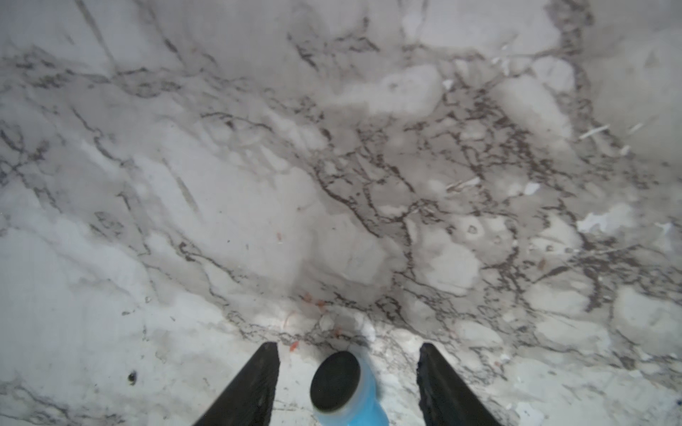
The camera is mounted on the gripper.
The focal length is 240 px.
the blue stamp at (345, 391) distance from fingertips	1.5 centimetres.
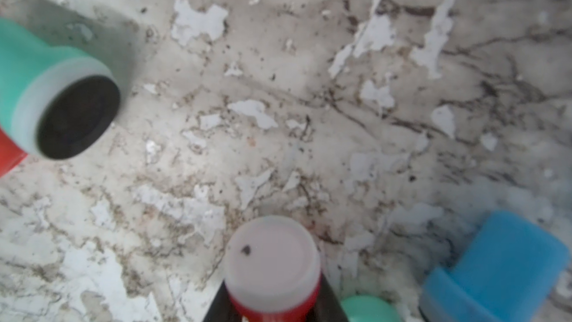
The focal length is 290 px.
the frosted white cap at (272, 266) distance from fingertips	2.6 centimetres.
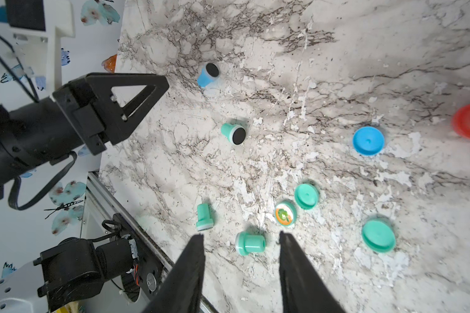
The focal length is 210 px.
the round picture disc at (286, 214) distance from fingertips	16.7 centimetres.
